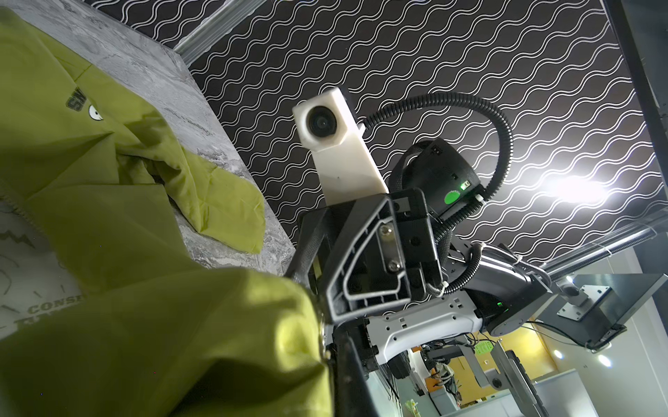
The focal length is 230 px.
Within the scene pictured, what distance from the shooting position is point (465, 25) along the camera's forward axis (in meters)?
0.527

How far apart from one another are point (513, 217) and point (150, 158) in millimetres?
765

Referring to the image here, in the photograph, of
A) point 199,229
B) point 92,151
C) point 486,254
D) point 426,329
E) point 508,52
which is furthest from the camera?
point 508,52

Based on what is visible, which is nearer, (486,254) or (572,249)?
(486,254)

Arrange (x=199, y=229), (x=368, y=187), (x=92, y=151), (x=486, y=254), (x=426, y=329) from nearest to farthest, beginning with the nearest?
(x=368, y=187), (x=92, y=151), (x=486, y=254), (x=199, y=229), (x=426, y=329)

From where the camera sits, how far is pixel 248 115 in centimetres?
63.5

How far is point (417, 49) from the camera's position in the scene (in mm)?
550

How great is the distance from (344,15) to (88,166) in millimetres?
577

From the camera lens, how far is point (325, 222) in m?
0.149

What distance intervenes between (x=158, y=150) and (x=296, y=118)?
0.816 feet

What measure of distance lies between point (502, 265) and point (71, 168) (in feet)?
1.645

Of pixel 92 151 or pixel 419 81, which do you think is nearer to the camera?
pixel 92 151

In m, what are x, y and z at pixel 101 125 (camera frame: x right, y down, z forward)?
(-0.241, -0.071, 0.246)

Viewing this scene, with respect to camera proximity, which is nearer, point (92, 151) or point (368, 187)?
point (368, 187)

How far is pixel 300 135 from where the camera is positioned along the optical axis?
0.158 metres

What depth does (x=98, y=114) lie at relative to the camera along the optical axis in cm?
24.6

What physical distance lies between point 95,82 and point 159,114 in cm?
7.4

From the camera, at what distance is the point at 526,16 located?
50.9 centimetres

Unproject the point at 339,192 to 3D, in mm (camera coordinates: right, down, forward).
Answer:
(8, -3, 159)

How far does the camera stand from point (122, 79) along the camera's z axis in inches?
14.89

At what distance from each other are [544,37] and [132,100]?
31.08 inches

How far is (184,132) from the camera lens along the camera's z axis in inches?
18.01

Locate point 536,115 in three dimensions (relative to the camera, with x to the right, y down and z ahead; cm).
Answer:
(48.5, -17.6, 54.1)
